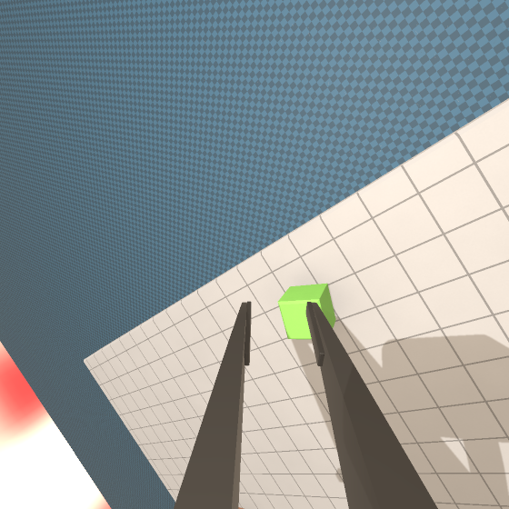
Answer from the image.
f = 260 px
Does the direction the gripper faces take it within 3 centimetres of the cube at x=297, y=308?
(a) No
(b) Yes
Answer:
(b)
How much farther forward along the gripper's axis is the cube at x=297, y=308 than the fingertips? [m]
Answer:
0.010 metres.
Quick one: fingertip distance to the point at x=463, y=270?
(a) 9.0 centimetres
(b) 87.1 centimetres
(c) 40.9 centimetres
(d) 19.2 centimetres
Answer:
(a)
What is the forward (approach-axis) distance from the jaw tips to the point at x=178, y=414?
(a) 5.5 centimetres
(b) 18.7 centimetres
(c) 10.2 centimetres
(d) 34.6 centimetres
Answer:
(a)
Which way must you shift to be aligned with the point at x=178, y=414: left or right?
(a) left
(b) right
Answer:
(a)
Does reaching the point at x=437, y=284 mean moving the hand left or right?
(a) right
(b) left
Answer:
(a)
